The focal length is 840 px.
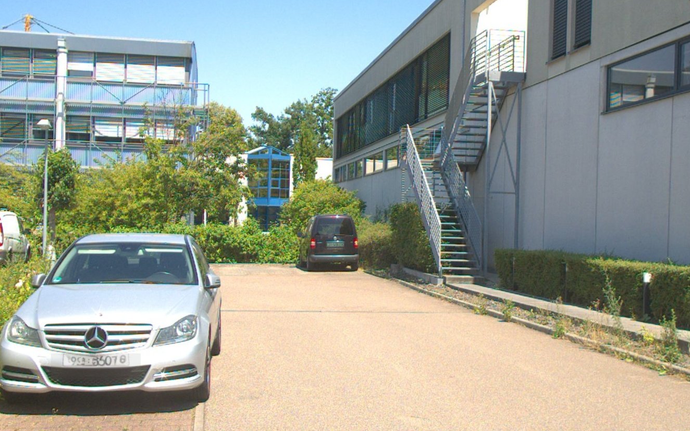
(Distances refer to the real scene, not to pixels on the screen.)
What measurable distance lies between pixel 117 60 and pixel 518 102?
85.5 ft

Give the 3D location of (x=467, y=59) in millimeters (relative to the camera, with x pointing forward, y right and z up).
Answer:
(23588, 3435, 4167)

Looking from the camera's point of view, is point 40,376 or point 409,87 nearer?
point 40,376

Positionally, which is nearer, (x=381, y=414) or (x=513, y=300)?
(x=381, y=414)

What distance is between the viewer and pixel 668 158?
49.6ft

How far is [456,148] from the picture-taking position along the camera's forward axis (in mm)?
28275

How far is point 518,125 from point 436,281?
15.0 ft

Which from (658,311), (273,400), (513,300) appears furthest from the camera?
(513,300)

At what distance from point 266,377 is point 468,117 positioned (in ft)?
63.9

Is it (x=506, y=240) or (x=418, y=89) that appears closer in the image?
(x=506, y=240)

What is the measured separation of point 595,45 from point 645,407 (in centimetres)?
1197

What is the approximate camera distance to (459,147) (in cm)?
2522

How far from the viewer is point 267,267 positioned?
3069cm

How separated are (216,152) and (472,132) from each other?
44.9 ft

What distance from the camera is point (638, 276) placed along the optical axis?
44.3 ft

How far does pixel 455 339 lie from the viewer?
12160mm

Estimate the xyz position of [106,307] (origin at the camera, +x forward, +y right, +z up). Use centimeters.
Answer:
(714, -203, -74)

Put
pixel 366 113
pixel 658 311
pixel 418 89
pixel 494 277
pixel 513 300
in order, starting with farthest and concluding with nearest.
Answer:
pixel 366 113
pixel 418 89
pixel 494 277
pixel 513 300
pixel 658 311

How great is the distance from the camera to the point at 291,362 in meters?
9.88

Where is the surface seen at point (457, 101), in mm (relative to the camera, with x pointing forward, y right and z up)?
(24502, 3263, 3152)

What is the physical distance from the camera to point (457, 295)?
19.1m

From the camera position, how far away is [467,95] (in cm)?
2338

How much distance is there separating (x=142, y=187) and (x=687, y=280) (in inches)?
956
